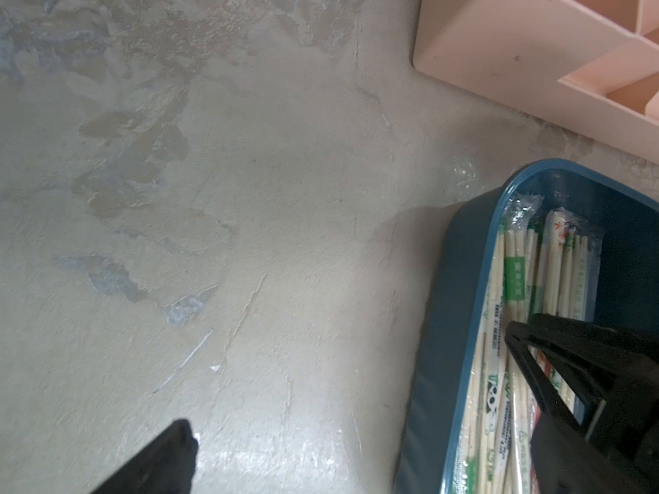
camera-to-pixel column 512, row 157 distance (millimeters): 242
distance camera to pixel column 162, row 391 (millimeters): 193
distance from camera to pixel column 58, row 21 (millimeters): 188
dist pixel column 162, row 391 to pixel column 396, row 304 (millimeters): 137
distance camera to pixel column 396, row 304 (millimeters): 221
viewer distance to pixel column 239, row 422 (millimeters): 200
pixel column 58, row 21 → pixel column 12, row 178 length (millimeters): 76
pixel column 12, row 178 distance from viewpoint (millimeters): 183
